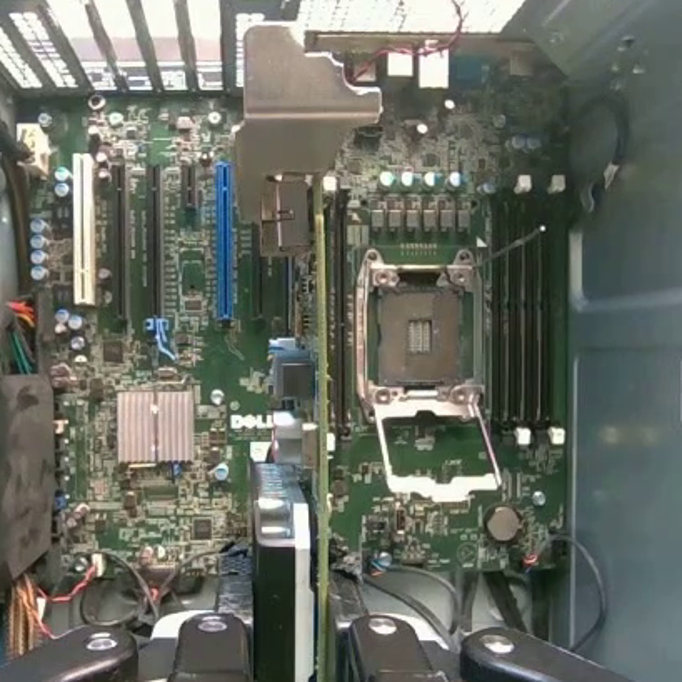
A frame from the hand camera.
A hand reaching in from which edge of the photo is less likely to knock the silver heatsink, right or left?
right

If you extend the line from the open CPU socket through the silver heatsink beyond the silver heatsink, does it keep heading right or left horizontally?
left

